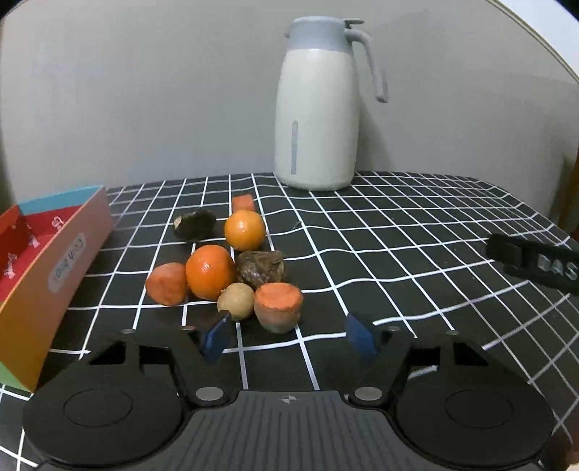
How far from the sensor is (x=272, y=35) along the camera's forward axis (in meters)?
0.358

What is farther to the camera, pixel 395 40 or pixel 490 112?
pixel 490 112

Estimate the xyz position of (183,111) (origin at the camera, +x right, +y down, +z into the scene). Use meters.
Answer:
(-0.185, -0.241, 0.404)

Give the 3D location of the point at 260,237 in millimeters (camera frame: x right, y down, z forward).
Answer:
(-26, -10, 240)

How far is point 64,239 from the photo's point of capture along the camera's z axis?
167mm

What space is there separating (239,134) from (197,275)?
0.348 metres

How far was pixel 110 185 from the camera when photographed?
441mm

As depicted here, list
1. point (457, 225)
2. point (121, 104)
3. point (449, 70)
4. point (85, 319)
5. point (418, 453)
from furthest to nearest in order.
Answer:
point (449, 70) → point (121, 104) → point (457, 225) → point (85, 319) → point (418, 453)

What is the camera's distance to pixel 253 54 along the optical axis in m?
0.373

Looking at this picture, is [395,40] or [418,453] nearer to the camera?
[418,453]

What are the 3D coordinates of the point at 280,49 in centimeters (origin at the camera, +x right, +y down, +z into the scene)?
(-1.5, -34.6, 37.5)

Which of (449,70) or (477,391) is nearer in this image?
(477,391)

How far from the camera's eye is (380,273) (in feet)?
0.738

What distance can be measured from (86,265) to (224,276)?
0.510ft

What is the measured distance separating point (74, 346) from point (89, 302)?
1.90 inches

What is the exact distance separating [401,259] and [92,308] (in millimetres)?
280

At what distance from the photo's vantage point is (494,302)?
0.619ft

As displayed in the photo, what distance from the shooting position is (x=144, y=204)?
343 mm

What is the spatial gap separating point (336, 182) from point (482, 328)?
0.919 ft

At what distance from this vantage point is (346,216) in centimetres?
31.9

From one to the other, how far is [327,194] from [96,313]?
323 mm

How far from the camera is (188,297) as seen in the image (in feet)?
0.635

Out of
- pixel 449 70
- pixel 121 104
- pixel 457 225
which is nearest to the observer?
pixel 457 225
